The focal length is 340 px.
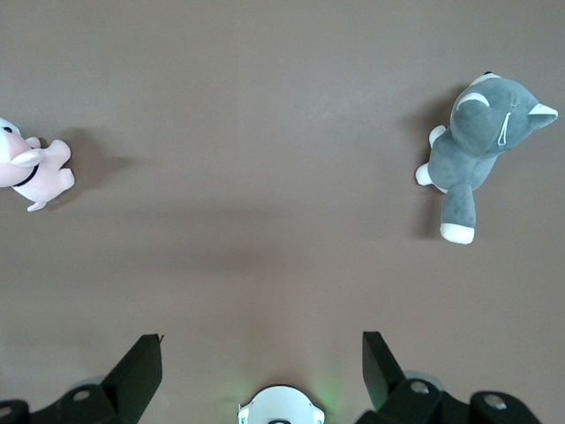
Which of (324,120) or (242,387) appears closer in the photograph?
(324,120)

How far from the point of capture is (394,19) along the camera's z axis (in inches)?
23.54

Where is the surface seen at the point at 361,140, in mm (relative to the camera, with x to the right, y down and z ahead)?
(144, -138, 640)

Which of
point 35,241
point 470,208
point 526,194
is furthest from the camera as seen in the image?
point 35,241

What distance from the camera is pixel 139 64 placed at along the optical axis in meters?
0.63

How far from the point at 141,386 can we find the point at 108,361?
75.6 centimetres

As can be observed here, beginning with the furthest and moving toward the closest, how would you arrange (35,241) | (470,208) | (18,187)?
(35,241) → (18,187) → (470,208)

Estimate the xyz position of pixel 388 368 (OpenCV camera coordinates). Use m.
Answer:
(0.036, 0.053, 0.117)

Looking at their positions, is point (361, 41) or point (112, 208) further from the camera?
point (112, 208)

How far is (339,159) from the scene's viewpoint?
0.65 m

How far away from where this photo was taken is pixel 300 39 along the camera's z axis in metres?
0.61

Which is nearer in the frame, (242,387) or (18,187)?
(18,187)

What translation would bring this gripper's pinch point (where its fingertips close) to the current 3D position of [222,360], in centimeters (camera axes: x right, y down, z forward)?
(-12.4, 26.1, 57.7)

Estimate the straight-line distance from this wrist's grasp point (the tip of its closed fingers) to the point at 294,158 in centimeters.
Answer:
51.5

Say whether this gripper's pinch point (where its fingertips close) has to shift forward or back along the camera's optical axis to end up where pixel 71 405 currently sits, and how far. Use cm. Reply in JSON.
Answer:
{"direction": "back", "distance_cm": 6.5}

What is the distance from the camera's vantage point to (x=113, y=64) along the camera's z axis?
629mm

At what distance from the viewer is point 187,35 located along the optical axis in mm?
615

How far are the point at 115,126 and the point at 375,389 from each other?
67.6 centimetres

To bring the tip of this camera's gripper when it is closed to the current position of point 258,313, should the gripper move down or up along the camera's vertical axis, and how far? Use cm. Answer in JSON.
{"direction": "down", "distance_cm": 14.9}

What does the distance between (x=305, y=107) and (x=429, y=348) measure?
559 mm

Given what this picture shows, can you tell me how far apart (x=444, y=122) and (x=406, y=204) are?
0.17 metres

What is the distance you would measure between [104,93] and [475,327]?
87.4cm

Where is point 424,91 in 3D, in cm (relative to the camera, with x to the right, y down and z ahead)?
(25.4, -22.2, 61.9)

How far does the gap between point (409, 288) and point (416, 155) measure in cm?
26.8

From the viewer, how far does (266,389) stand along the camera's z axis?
739 mm

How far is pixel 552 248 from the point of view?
0.67m

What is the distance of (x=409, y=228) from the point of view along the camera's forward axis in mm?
670
